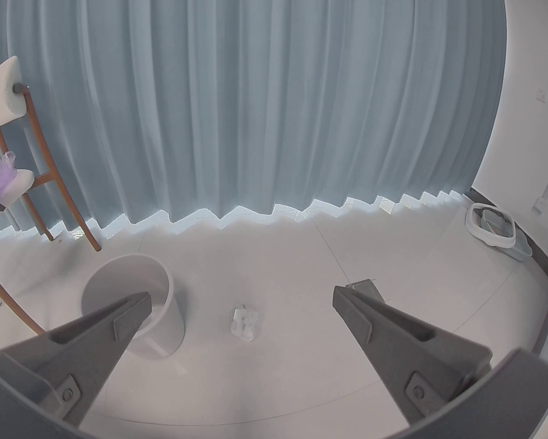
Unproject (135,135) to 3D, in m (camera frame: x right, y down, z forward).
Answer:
(-0.527, -0.314, 0.606)

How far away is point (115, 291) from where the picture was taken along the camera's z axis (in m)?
0.417

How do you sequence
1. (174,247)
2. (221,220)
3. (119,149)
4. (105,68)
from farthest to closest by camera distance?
1. (221,220)
2. (174,247)
3. (119,149)
4. (105,68)

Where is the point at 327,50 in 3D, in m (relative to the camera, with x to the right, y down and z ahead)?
(0.210, -0.576, 0.550)

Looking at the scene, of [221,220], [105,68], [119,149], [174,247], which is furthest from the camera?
[221,220]

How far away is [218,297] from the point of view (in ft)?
2.044

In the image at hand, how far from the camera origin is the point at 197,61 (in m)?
0.524

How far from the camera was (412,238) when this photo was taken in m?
0.920

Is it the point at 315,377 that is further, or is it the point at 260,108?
the point at 260,108

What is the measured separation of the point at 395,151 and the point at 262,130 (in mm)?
676

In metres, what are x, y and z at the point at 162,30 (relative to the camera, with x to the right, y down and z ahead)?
(-0.329, -0.585, 0.392)

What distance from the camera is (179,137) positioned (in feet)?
2.161

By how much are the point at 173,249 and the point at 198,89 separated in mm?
631

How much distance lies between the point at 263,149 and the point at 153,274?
1.917ft

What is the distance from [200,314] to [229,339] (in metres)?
0.117

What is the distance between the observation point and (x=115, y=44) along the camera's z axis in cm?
36.5

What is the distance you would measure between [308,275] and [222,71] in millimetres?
762

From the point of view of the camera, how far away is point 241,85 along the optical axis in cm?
62.0

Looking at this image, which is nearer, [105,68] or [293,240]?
[105,68]

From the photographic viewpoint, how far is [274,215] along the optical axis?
0.988 m

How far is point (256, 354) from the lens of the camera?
1.643 feet

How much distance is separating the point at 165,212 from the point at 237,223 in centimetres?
35.7

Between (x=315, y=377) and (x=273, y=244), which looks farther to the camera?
(x=273, y=244)
